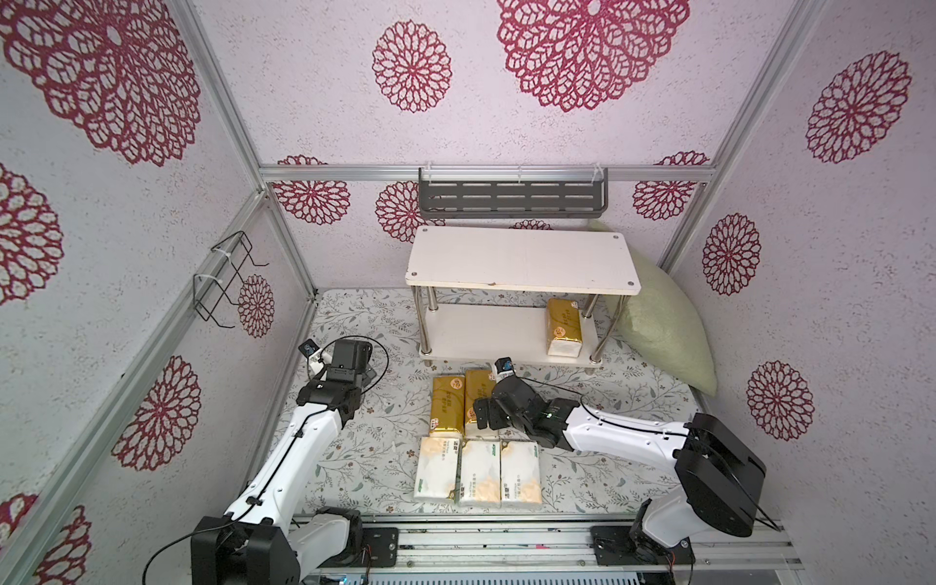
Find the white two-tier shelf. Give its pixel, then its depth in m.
(599, 261), 0.813 m
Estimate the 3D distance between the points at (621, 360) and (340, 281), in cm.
94.8
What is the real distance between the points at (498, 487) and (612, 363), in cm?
50.5
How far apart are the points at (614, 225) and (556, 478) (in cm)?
75.3
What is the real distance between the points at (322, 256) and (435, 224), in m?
0.387
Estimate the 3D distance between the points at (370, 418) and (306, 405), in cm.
42.0
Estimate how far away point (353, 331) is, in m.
1.134
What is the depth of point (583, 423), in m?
0.577
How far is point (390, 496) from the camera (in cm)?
82.3
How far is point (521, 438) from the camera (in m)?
0.910
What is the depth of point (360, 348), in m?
0.654
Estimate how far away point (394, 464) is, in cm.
86.8
